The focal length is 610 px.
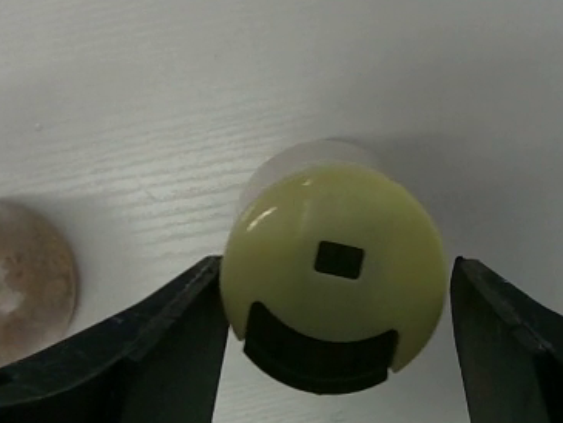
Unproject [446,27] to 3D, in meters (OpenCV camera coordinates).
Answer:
(0.062, -0.069, 0.221)

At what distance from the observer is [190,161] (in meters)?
0.231

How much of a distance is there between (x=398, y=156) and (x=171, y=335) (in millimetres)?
144

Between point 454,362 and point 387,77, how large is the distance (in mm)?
111

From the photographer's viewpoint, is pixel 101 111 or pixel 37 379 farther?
pixel 101 111

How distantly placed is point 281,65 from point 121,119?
6.3 cm

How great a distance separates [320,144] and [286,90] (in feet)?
0.079

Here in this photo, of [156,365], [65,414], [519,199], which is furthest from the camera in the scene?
[519,199]

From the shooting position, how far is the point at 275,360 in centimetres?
12.6

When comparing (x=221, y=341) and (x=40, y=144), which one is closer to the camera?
(x=221, y=341)

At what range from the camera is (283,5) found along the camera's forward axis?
0.737 ft

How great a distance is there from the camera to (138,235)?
0.770 feet

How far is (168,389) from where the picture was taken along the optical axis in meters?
0.102

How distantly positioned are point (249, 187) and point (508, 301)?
135 mm

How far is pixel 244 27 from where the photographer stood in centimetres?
22.6

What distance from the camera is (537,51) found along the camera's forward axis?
0.219m

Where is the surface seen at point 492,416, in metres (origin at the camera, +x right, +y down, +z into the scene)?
(0.036, 0.035, 0.103)

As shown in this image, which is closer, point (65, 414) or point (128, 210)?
point (65, 414)

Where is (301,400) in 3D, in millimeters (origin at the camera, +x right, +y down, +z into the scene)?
(8, 72, 235)

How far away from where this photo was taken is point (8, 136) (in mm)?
235

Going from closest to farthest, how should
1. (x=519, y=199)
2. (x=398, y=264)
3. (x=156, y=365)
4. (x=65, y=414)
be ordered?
(x=65, y=414) < (x=156, y=365) < (x=398, y=264) < (x=519, y=199)

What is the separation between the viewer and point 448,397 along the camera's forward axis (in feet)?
0.759

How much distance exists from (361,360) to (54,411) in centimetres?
7.2
